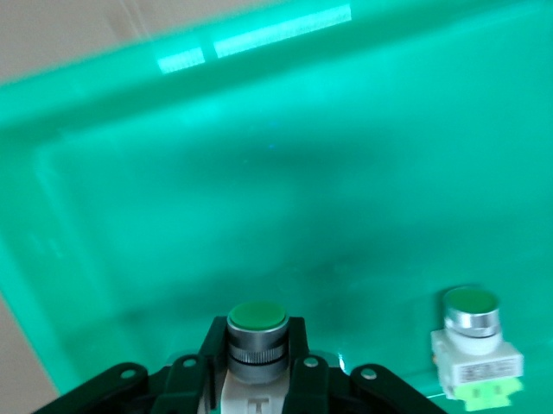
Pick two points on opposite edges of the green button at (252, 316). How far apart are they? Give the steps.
True span ≈ 2.5 cm
Endpoints: (229, 316), (285, 316)
Span in pixels = 285 − 229 = 56 px
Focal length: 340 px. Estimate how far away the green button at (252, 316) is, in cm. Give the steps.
Distance from the camera = focal length × true span ÷ span in pixels = 340 × 2.5 ÷ 56 = 15.2 cm
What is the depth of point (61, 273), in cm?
17.7
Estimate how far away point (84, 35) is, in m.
0.157
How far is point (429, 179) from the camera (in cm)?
18.0
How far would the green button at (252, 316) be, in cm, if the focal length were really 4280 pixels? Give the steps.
Distance from the camera = focal length × true span ÷ span in pixels = 4280 × 2.5 ÷ 56 = 191.1 cm
